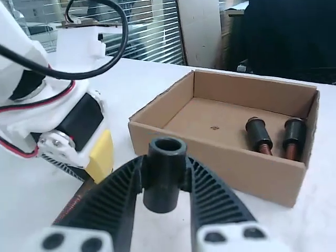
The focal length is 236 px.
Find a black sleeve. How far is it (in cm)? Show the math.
Position in the image: (163, 181)
Endpoints: (162, 212), (167, 137)
Size in the image = sqrt((167 - 162)^2 + (212 - 137)^2) = 75 px
True size: about 4.0 cm
Distance from the camera = focal length * true size / size in the image = 236 * 4.0 / 75 = 12.6 cm
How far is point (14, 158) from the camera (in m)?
0.261
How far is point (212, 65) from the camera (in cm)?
137.1
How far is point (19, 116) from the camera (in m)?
0.131
